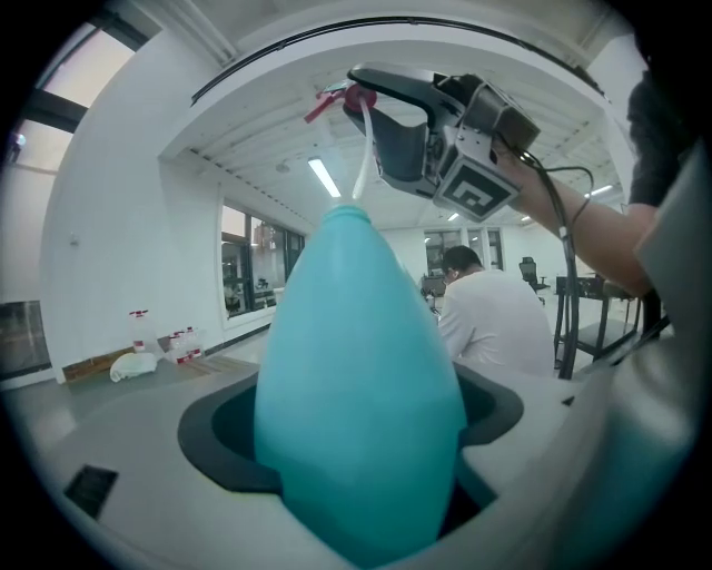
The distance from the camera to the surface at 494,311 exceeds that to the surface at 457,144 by 41 cm.
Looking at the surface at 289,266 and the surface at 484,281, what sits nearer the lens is the surface at 484,281.
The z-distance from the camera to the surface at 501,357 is 47 cm.
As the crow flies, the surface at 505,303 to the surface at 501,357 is 20 cm.
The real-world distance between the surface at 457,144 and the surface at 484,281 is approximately 64 cm.
